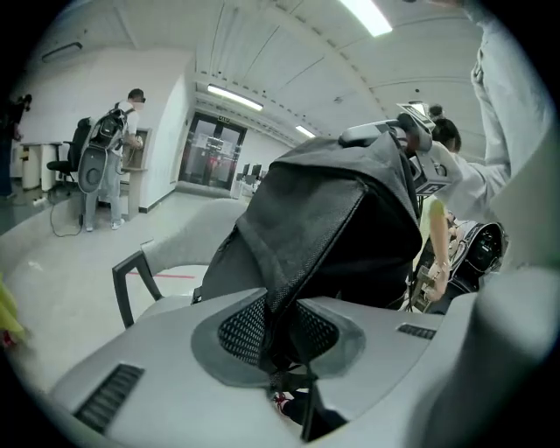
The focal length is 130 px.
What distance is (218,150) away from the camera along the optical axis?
3.92 m

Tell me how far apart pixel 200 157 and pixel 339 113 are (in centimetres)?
418.8

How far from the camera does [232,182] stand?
14.683 feet

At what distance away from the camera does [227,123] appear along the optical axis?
12.021ft

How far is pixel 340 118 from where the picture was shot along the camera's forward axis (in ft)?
7.67

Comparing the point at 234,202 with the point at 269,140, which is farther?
the point at 269,140

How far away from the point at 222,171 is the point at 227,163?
35.5 cm

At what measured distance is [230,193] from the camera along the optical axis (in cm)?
459.8

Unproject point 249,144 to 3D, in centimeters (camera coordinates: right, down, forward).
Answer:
(-95.1, -275.4, 411.9)

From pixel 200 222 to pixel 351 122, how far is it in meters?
3.55

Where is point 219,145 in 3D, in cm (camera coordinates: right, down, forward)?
(-195.9, -265.6, 386.3)

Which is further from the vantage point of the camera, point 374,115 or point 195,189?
point 195,189

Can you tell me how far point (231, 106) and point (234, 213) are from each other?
405.5 centimetres

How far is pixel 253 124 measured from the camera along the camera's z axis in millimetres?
3542

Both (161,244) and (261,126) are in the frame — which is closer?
(161,244)

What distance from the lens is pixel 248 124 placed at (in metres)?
3.50

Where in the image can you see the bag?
(303, 253)

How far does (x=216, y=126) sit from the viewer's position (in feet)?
11.70
